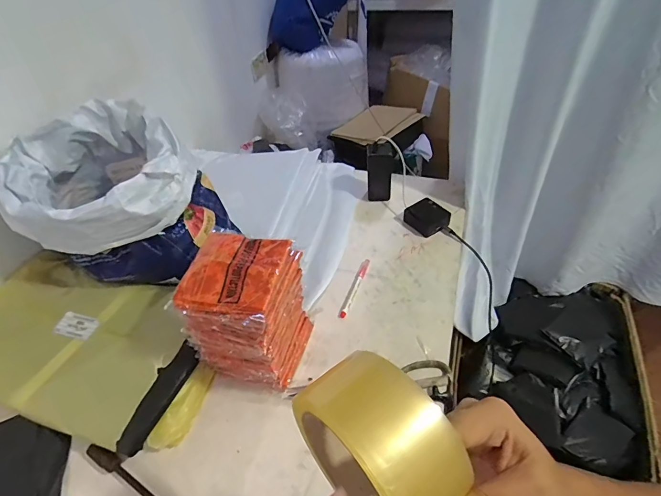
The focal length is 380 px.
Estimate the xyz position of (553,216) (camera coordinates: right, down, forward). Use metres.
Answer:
(0.602, -0.086, 1.014)

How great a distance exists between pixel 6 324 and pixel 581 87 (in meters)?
1.13

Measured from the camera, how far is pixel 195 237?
674 millimetres

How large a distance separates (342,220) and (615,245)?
2.521 feet

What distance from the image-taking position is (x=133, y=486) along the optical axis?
0.51m

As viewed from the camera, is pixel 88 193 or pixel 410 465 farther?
pixel 88 193

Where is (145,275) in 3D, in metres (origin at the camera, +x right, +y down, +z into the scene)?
(-0.335, 0.051, 0.680)

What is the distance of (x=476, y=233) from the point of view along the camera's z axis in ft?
3.30

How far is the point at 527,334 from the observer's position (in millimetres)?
1006

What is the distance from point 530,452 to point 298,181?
846 mm

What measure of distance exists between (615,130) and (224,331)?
833mm

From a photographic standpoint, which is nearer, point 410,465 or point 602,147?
point 410,465

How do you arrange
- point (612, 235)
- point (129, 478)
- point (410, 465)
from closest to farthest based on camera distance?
point (410, 465)
point (129, 478)
point (612, 235)

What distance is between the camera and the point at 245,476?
51.6cm

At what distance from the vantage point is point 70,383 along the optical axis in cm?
57.1

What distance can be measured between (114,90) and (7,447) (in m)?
0.86

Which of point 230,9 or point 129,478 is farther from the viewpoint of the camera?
point 230,9

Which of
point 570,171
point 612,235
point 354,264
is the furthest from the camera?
point 612,235

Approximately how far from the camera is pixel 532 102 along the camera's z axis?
79.3 cm

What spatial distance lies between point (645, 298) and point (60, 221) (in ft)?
4.69

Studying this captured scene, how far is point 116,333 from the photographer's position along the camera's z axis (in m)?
0.63

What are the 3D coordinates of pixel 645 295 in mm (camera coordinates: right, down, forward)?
(915, 138, 1092)

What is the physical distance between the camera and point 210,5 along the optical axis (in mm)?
1176
